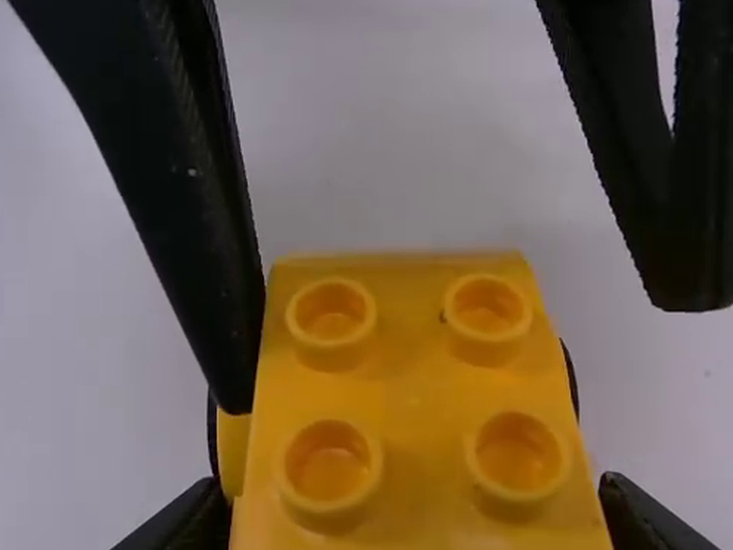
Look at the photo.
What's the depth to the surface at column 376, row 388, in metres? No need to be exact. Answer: That's 0.06 metres.
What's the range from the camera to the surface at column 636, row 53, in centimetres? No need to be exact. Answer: It's 9 centimetres away.
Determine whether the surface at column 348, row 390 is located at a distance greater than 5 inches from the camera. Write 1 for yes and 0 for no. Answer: 0
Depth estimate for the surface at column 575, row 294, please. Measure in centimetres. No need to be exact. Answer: About 14 centimetres from the camera.
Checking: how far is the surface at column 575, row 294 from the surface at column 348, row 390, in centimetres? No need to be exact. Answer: 10 centimetres or so.
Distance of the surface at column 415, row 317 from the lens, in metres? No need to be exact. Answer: Around 0.07 metres.
